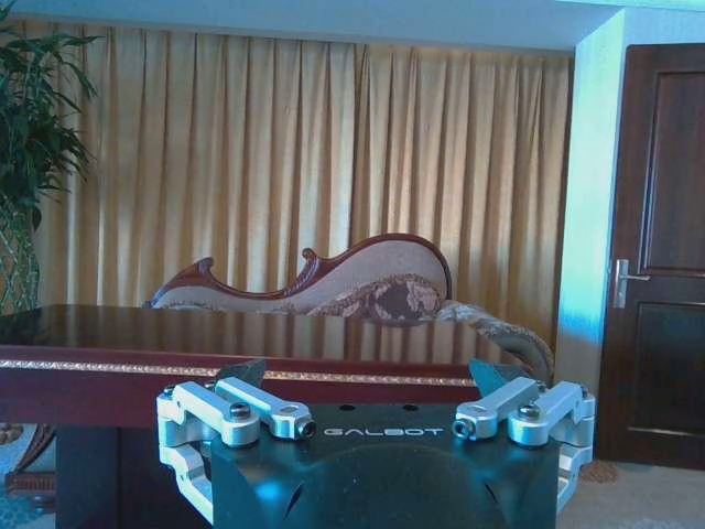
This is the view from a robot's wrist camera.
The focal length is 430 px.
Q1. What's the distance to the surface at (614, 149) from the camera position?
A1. The surface at (614, 149) has a depth from the camera of 213.5 cm.

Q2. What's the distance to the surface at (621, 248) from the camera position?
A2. The surface at (621, 248) has a depth from the camera of 208.7 cm.

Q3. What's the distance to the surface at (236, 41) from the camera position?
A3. The surface at (236, 41) has a depth from the camera of 284.9 cm.

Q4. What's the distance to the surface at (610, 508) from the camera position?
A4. The surface at (610, 508) has a depth from the camera of 172.5 cm.

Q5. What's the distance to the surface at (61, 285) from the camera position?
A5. The surface at (61, 285) has a depth from the camera of 288.2 cm.

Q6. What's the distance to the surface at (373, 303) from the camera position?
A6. The surface at (373, 303) has a depth from the camera of 215.7 cm.

